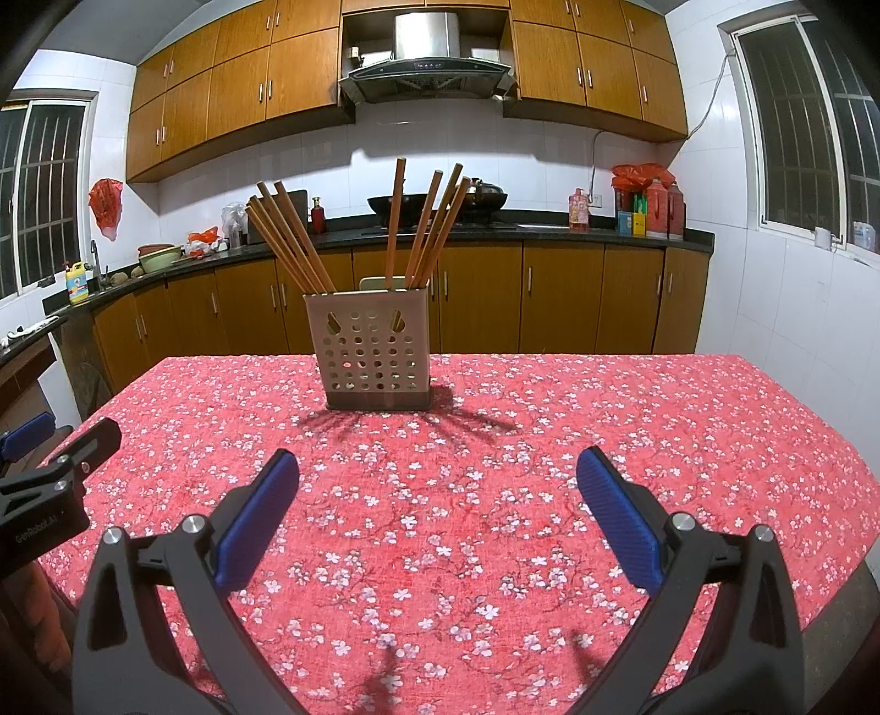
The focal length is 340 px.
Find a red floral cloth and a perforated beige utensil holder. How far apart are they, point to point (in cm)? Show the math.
Red floral cloth: pixel (435, 569), depth ~ 20.2 cm
Perforated beige utensil holder: pixel (368, 336), depth ~ 35.5 cm
Offset in the image plane ~ 18.5 cm
Depth offset = 35.5 - 20.2 = 15.3 cm
Distance = sqrt(offset in the image plane**2 + depth offset**2) = sqrt(18.5**2 + 15.3**2) = 24.0 cm
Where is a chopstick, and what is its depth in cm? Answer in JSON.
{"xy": [411, 271], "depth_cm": 32.3}
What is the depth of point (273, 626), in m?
0.147
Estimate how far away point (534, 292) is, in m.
1.506
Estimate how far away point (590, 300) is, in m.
1.520
